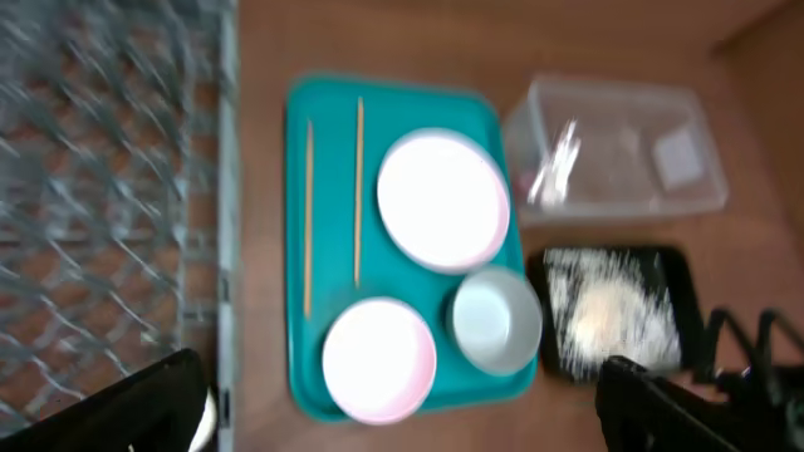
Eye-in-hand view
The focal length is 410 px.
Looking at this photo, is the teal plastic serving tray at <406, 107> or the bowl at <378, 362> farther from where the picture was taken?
teal plastic serving tray

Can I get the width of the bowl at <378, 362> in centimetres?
11.8

